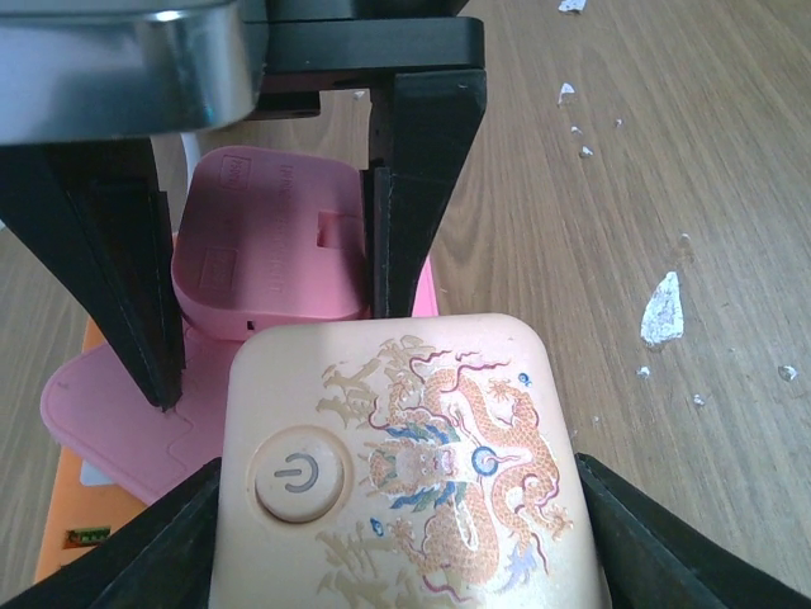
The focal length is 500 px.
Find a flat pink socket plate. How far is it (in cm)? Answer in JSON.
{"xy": [102, 419], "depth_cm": 13.5}
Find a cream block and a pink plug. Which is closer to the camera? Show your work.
Cream block: pixel (406, 471), depth ≈ 7.5 cm
Pink plug: pixel (273, 241), depth ≈ 14.3 cm
Compare the depths: 7.5 < 14.3
Closer: cream block
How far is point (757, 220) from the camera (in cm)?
17.8
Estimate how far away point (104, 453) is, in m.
0.13
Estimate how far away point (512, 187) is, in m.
0.21
